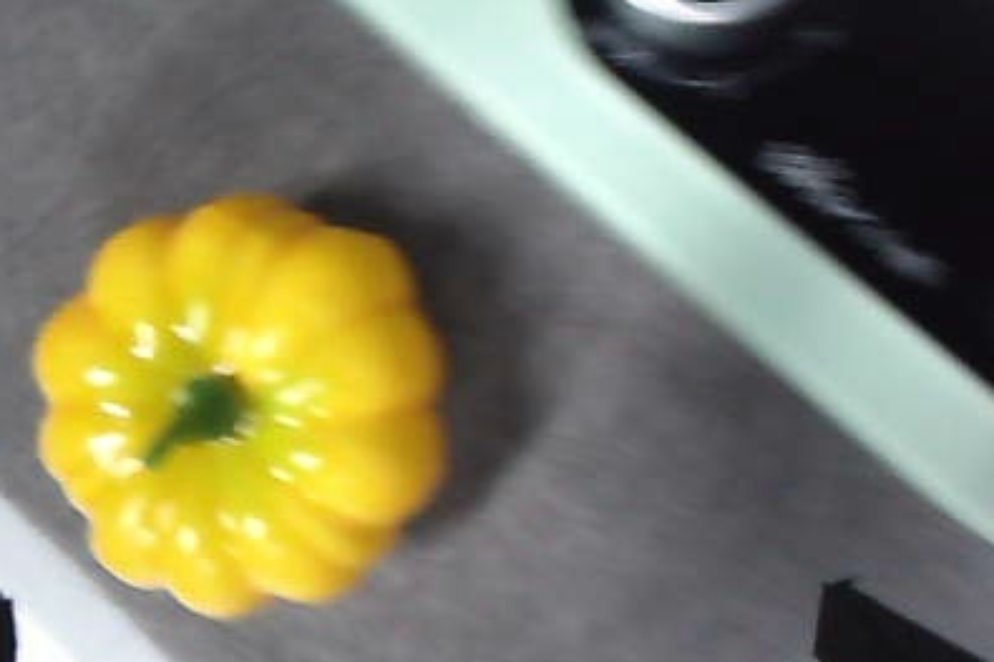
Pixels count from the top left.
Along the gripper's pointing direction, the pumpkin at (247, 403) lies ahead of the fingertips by 8.7 centimeters.
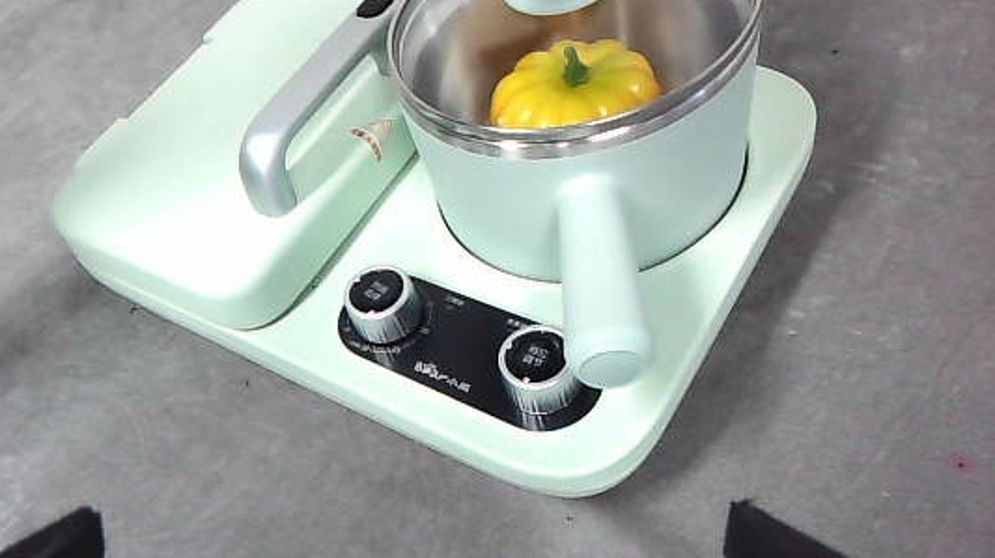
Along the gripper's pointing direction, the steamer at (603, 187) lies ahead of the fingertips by 22.8 centimeters.
